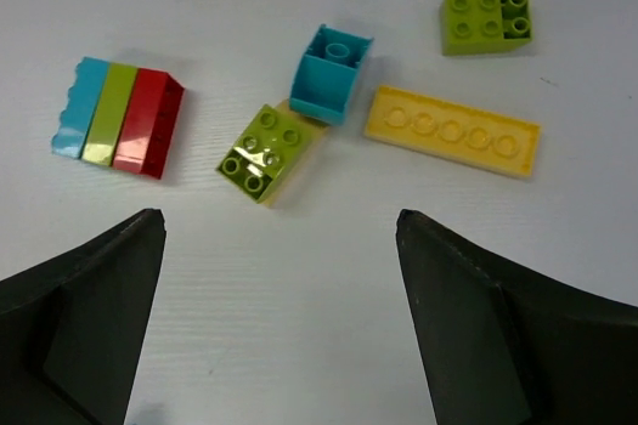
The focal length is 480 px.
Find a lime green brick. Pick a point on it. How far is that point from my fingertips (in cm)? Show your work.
Where the fingertips would meet: pixel (277, 220), depth ~ 14.9 cm
Lime green brick: pixel (489, 22), depth ~ 27.2 cm
Ahead = object depth - fingertip depth = 27.2 - 14.9 = 12.3 cm
Right of the fingertips ~ 12.1 cm
Down from the fingertips ~ -9.6 cm
Total distance = sqrt(ahead**2 + right**2 + down**2) = sqrt(12.3**2 + 12.1**2 + (-9.6)**2) = 19.7 cm
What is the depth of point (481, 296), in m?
0.085
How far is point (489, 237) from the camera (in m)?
0.272
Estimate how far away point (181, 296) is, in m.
0.292
